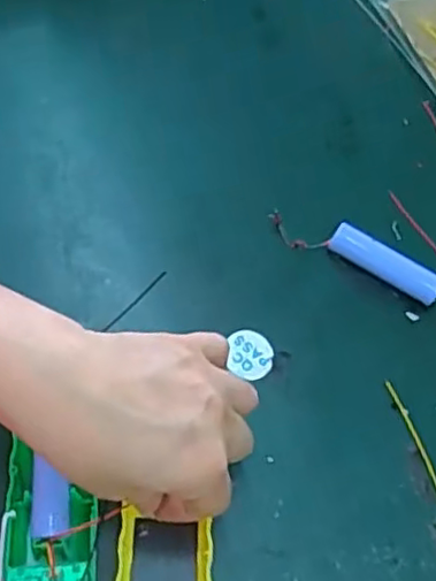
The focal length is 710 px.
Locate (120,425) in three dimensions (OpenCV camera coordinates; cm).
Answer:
(-3.8, 5.0, 28.3)

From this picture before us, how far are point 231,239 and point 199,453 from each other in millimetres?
166

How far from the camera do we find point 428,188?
462mm

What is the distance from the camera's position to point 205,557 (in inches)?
13.70

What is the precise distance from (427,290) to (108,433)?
21.8 cm

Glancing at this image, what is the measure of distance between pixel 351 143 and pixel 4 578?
1.052 feet

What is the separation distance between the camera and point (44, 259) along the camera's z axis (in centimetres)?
42.0

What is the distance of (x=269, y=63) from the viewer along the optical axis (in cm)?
50.4

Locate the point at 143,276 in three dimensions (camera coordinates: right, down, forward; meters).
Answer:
(-0.044, -0.010, 0.415)

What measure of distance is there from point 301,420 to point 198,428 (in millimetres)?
113

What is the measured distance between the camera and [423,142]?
18.90 inches

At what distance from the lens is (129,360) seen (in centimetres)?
29.9

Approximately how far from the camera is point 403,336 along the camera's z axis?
424mm

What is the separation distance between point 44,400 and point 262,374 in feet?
0.520

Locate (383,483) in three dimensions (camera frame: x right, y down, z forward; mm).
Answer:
(83, 95, 389)

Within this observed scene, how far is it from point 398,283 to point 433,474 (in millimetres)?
102

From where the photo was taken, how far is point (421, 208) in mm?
455

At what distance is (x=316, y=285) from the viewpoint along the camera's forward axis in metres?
0.430
